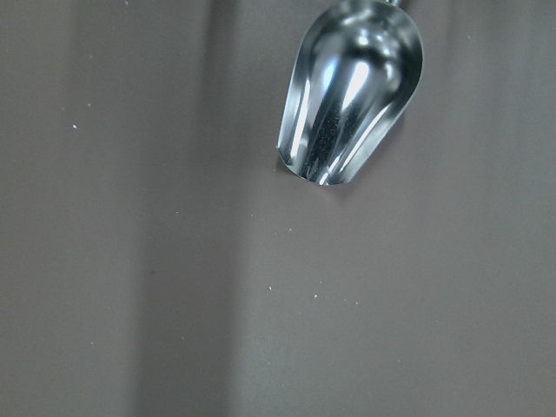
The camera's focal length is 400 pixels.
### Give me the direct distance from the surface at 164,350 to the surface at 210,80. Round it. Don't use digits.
twenty-four centimetres

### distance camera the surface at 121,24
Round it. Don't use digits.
thirty-five centimetres

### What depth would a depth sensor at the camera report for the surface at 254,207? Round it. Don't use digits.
thirty-five centimetres

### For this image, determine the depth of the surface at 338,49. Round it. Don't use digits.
thirty-two centimetres

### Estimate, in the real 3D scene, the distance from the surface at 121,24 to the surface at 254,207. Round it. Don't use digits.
twenty centimetres

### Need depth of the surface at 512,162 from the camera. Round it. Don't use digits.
thirty-five centimetres

